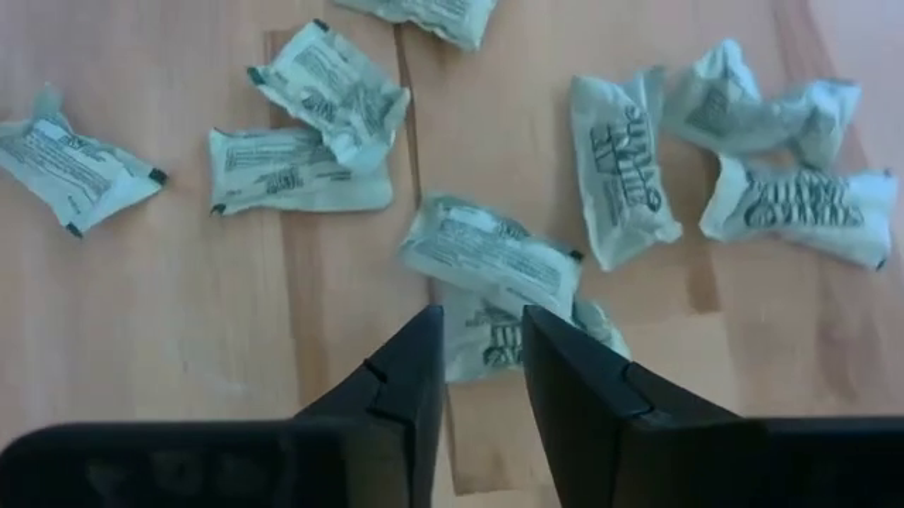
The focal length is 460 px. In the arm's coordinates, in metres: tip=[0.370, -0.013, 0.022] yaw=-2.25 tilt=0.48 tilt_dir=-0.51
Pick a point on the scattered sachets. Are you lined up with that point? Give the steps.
Scattered sachets: pixel (486, 253)
Where the gripper would land: (491, 325)
Error right in the image ≈ -0.001 m
Error up in the image ≈ 0.020 m
Image right, in the arm's axes = (cos(yaw), sin(yaw)) = (cos(-2.25), sin(-2.25)) = (-0.628, -0.778)
Image up, in the arm's axes = (-sin(yaw), cos(yaw)) = (0.778, -0.628)
Move = error right · image right + error up · image up = -0.001 · (-0.628, -0.778) + 0.020 · (0.778, -0.628) = (0.016, -0.012) m
New position = tip + move = (0.370, -0.013) + (0.016, -0.012) = (0.386, -0.025) m
Length of the move = √(0.016² + (-0.012)²) = 0.02000 m
Lined up (within 0.02 m)? 0.02000 ≥ 0.02, so no
